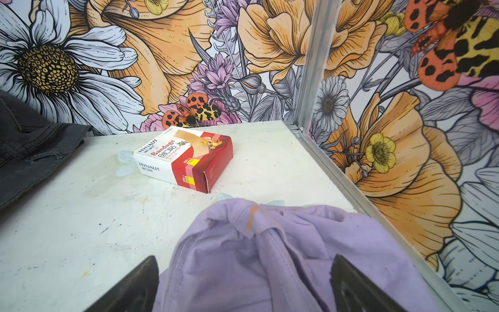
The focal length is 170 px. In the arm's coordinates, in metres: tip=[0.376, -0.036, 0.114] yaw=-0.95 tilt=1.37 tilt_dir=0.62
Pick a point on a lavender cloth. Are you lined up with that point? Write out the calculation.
Lavender cloth: pixel (245, 275)
Going straight down, the gripper lands at: (242, 293)
Error right in the image ~ 0.001 m
Error up in the image ~ 0.014 m
Image right, in the arm's axes = (cos(yaw), sin(yaw)) = (cos(-0.95), sin(-0.95)) = (0.582, -0.813)
Image up, in the arm's axes = (-sin(yaw), cos(yaw)) = (0.813, 0.582)
Move = error right * image right + error up * image up = 0.001 * (0.582, -0.813) + 0.014 * (0.813, 0.582) = (0.012, 0.007) m
New position = tip + move = (0.376, -0.036) + (0.012, 0.007) = (0.388, -0.029) m
Length of the move = sqrt(0.012**2 + 0.007**2) = 0.014 m
Lined up (within 0.02 m)? 0.014 < 0.02, so yes
